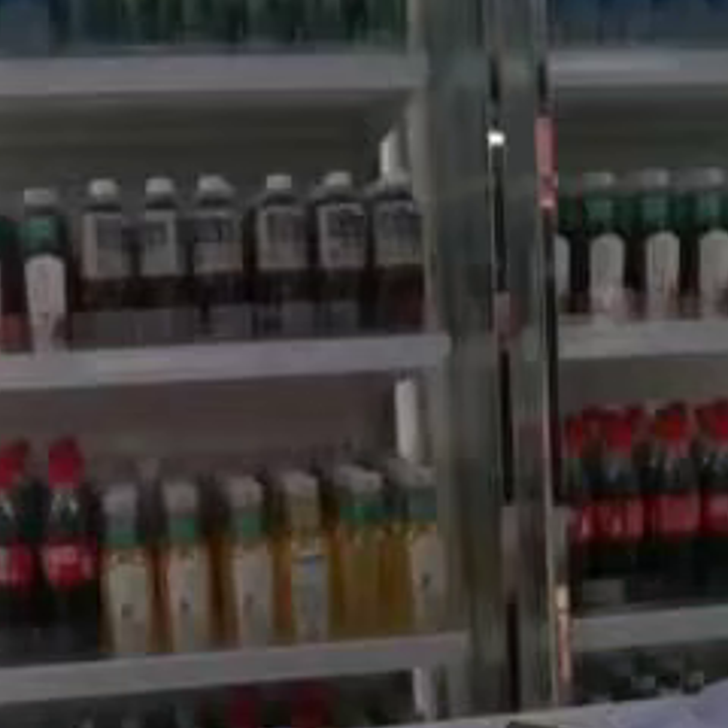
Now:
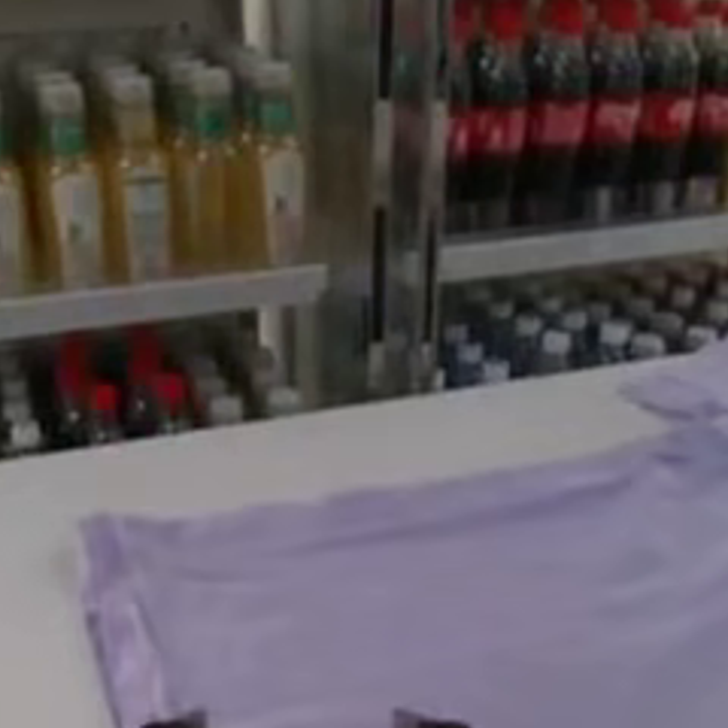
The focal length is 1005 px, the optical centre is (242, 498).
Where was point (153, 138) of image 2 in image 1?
[317, 525]
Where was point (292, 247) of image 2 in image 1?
[437, 617]
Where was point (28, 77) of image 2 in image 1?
[221, 479]
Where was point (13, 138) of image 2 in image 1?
[205, 524]
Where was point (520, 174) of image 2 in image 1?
[642, 557]
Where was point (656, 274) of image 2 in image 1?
out of view
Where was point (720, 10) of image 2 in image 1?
out of view
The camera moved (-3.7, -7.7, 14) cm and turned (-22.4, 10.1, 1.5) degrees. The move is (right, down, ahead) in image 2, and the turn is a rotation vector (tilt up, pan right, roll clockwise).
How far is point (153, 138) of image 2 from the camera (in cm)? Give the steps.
Match in image 1: (317, 525)
Lens distortion: small
With the camera's turn undone = (317, 525) rotated by (22.4, -10.1, -1.5) degrees = (131, 114)
Disparity in y = 114 − 138 = -24 px
Pixels from centre = 114 − 498 = -384 px
Depth = (focal length × move down − pixels from centre × move ahead) ÷ disparity = (1005 × (-7.7) − (-384) × 14) ÷ (-24) = (-7738.5 − (-5376)) ÷ (-24) = -2362.5 ÷ (-24) = 98.4 cm
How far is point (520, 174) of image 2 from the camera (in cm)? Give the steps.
Match in image 1: (642, 557)
Lens distortion: small
With the camera's turn undone = (642, 557) rotated by (22.4, -10.1, -1.5) degrees = (459, 149)
Disparity in x = 459 − 520 = -61 px
Pixels from centre = 459 − 242 = 217 px
Depth = (focal length × move right − pixels from centre × move ahead) ÷ disparity = (1005 × (-3.7) − 217 × 14) ÷ (-61) = (-3718.5 − 3038) ÷ (-61) = -6756.5 ÷ (-61) = 110.8 cm
